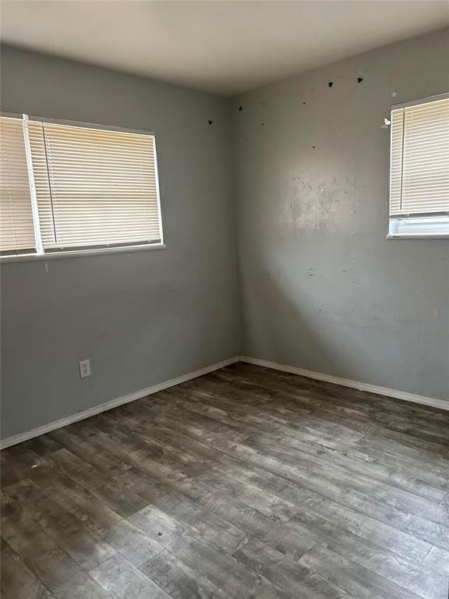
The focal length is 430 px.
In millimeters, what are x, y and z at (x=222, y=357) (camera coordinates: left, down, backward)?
(18, 545, -4043)

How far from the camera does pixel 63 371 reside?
9.59ft

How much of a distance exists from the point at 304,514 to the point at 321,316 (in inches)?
71.6

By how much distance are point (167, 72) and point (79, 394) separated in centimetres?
238

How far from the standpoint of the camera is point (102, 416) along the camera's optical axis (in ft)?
10.1

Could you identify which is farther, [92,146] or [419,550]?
[92,146]

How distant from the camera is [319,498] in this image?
2.05 m

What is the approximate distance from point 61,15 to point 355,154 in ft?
6.67

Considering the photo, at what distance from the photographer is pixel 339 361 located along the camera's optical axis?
345cm

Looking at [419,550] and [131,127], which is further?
[131,127]

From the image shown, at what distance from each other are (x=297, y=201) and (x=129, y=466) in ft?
7.66

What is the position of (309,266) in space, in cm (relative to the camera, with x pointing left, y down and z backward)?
(-69, -27, -352)

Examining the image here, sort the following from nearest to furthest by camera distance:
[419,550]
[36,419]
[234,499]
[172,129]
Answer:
[419,550]
[234,499]
[36,419]
[172,129]

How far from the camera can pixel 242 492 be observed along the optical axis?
2.12m

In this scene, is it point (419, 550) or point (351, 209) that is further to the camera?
point (351, 209)

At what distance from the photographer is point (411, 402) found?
3.02 metres

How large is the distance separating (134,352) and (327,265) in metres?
1.66

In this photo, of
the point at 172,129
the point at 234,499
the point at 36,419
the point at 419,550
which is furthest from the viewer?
the point at 172,129

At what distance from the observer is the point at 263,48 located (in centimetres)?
274

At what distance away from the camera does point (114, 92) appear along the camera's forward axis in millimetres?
3043

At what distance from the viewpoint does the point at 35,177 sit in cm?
269

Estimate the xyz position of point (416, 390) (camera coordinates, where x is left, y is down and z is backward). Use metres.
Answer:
(-1.35, 0.64, -3.03)

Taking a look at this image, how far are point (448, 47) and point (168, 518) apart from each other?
3032 millimetres
